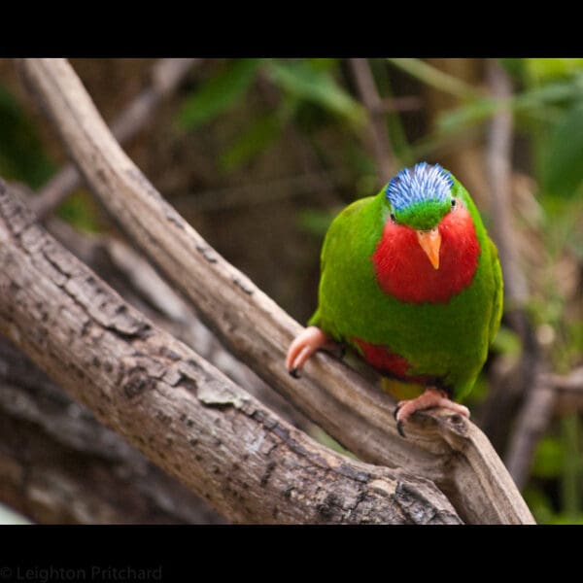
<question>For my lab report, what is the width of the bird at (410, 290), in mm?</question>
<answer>78</answer>
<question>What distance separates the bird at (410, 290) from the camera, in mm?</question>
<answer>534</answer>
